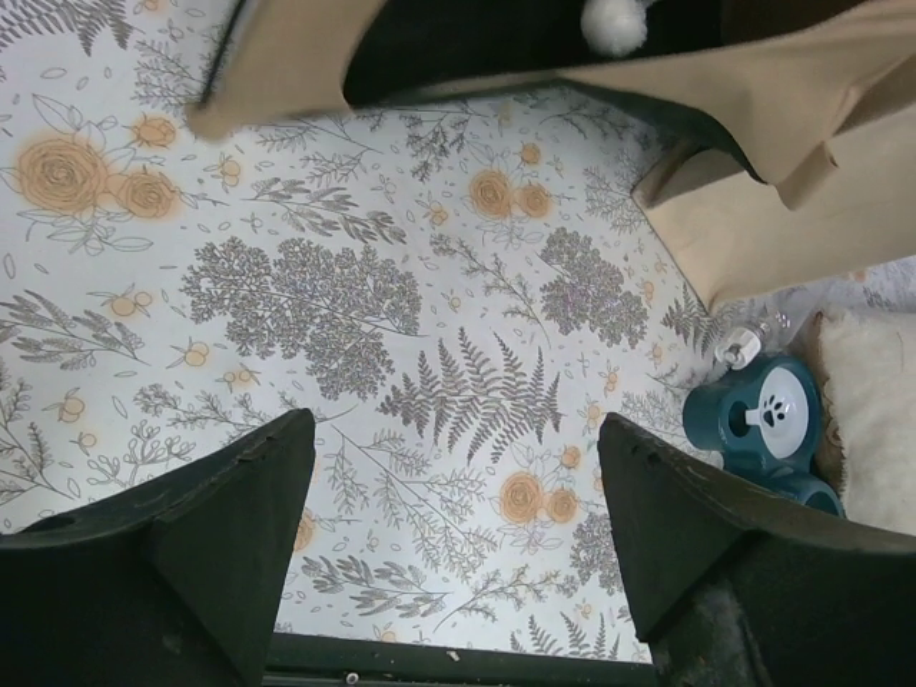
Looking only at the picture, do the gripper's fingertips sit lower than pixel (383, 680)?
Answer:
no
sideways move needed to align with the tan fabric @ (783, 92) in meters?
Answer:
0.182 to the right
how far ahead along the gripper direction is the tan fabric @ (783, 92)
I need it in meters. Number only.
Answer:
0.230
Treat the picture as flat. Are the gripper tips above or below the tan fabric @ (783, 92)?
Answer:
below
